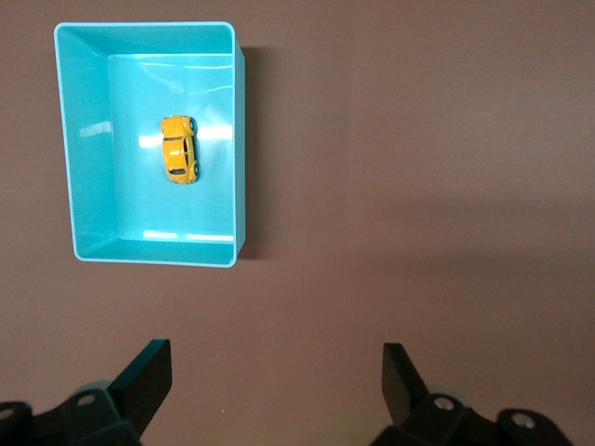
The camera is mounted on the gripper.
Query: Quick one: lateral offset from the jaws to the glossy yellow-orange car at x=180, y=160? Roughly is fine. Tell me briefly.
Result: Should be 17 centimeters left.
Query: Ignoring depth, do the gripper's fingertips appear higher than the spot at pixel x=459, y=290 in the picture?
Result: No.
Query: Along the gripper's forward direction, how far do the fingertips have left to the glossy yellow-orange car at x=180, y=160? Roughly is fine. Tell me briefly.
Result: Still 39 centimeters.
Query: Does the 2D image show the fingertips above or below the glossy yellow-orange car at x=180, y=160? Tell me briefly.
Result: In the 2D image, the fingertips are below the glossy yellow-orange car at x=180, y=160.
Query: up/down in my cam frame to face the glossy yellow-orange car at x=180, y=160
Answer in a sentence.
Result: Shift up.
